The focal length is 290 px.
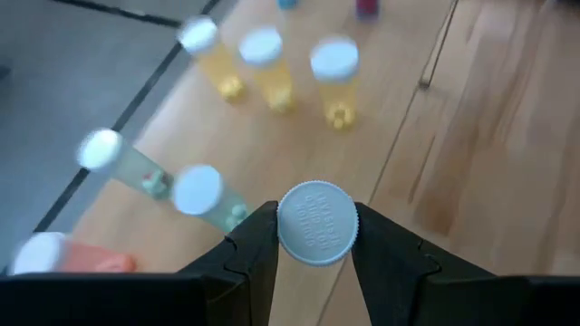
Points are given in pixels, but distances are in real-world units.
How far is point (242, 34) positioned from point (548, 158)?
34.0 cm

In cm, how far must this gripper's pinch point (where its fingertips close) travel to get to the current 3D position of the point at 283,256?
7.8

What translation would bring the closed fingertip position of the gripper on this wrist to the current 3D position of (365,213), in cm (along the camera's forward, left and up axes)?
(-1.5, -1.4, 0.4)

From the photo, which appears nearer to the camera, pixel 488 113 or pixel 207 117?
pixel 207 117

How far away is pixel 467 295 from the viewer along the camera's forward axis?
0.047 m

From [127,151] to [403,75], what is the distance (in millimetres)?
197

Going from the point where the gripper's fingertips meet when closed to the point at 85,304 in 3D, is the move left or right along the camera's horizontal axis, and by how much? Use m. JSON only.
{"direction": "left", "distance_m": 0.035}

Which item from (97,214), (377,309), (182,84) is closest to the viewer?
(377,309)

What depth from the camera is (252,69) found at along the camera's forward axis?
0.610 feet

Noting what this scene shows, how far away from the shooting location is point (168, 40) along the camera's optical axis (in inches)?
73.41

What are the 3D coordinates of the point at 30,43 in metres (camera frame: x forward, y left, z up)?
(2.209, 1.988, 0.924)

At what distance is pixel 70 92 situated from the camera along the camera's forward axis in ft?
6.111

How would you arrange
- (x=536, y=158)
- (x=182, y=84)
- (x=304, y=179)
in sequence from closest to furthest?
(x=304, y=179), (x=182, y=84), (x=536, y=158)

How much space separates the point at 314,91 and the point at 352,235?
0.157 m

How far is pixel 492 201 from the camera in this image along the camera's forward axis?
0.301 m

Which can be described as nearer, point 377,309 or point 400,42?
point 377,309

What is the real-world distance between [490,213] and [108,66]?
222.8 centimetres

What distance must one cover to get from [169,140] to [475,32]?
1.353 ft

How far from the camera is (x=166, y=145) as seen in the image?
0.238 metres

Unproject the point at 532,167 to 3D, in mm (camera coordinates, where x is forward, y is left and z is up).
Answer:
(306, -254, -2)

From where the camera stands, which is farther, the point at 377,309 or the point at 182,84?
the point at 182,84

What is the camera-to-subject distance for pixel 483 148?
325mm

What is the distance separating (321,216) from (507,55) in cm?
41.0

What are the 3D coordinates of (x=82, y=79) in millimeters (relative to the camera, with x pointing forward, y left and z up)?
(1894, 1369, 562)

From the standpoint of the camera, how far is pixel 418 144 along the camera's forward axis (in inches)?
13.55

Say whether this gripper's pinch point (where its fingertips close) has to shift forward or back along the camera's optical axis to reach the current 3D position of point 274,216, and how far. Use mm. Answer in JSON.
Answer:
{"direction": "back", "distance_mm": 19}

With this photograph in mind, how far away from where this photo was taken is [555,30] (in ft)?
1.206
